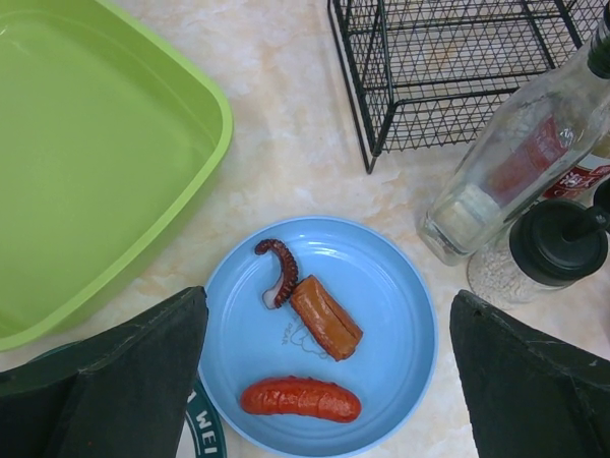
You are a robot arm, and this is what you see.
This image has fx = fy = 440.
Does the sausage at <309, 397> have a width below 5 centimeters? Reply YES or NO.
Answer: YES
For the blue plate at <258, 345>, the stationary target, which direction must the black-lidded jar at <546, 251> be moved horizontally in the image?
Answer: Left
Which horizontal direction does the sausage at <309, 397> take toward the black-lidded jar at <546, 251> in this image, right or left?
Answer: Right
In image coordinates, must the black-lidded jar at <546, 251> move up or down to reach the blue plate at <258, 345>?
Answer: Down
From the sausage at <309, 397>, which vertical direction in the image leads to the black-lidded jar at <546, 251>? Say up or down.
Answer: Up
